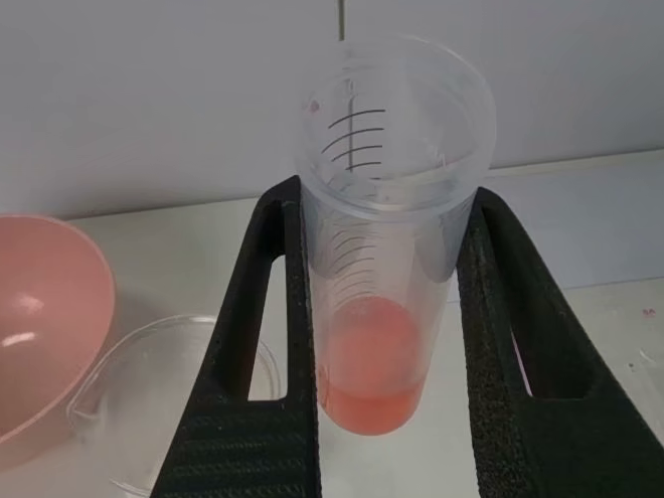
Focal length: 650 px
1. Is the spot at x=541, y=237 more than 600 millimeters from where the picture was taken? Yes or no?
no
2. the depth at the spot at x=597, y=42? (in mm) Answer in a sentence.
Seen from the camera, the spot at x=597, y=42 lies at a depth of 420 millimeters.
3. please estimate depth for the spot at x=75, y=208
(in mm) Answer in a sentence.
The depth of the spot at x=75, y=208 is 466 millimeters.
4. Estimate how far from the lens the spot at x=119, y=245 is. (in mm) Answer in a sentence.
The estimated depth of the spot at x=119, y=245 from the camera is 456 millimeters.
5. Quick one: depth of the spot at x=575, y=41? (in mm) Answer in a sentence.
In camera coordinates, the spot at x=575, y=41 has a depth of 417 millimeters.
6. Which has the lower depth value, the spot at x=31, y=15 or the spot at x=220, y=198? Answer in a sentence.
Of the spot at x=31, y=15 and the spot at x=220, y=198, nearest the camera position is the spot at x=31, y=15.
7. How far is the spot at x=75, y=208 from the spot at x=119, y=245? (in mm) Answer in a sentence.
The Euclidean distance from the spot at x=75, y=208 to the spot at x=119, y=245 measures 45 millimeters.
